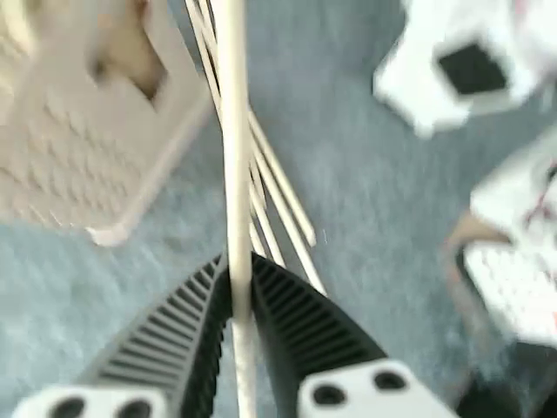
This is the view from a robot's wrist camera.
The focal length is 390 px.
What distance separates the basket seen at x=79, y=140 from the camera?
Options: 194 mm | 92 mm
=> 194 mm
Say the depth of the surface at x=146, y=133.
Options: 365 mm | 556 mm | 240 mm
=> 240 mm
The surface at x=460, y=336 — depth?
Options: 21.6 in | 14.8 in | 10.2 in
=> 10.2 in
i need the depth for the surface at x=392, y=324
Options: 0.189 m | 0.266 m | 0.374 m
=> 0.266 m
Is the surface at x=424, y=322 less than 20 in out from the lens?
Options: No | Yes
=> Yes
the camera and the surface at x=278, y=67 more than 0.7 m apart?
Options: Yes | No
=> No
